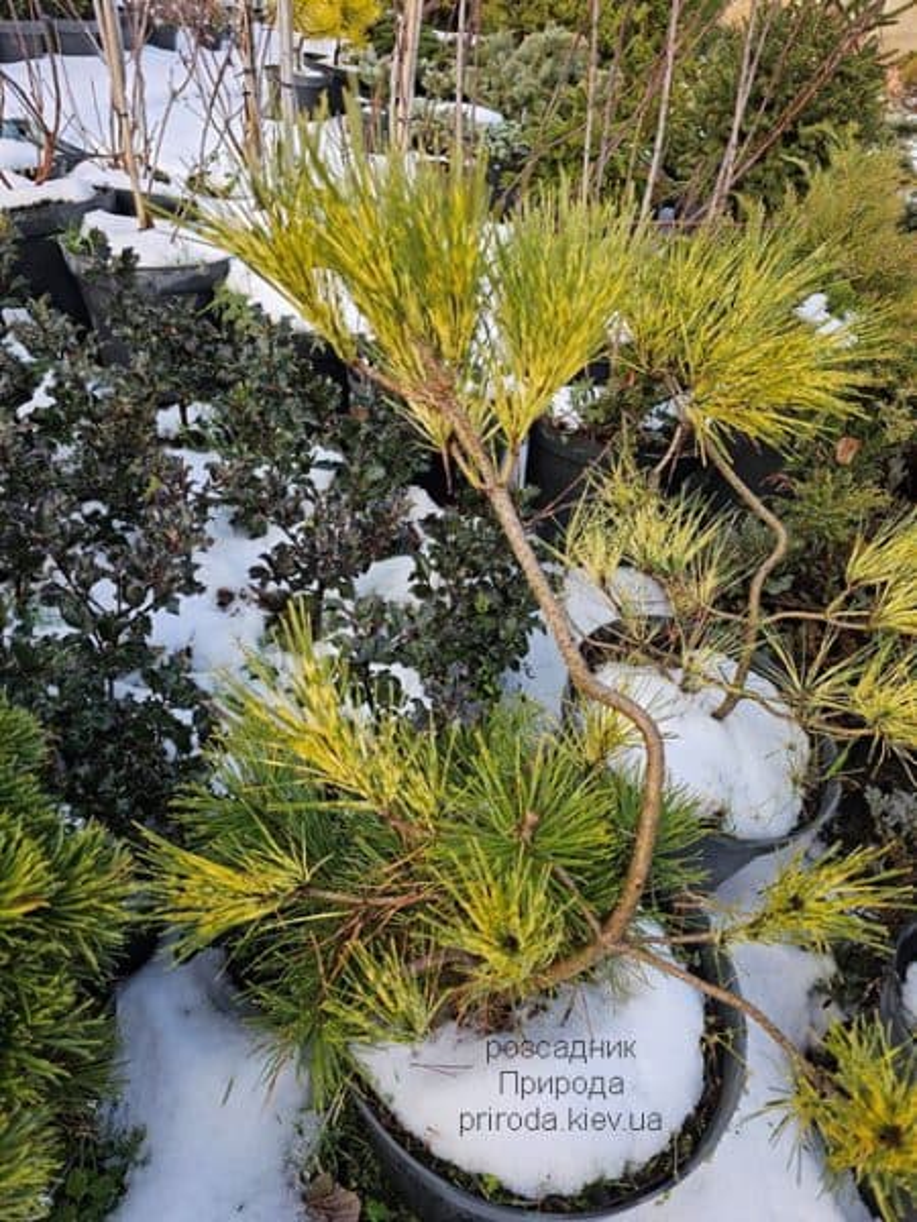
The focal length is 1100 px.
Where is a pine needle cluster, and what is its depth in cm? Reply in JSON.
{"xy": [400, 856], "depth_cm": 79.9}
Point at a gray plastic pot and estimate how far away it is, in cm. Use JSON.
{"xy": [477, 1208], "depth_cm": 83.0}
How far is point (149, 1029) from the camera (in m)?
1.045
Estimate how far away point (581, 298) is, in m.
0.572
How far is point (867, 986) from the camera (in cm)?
120.6
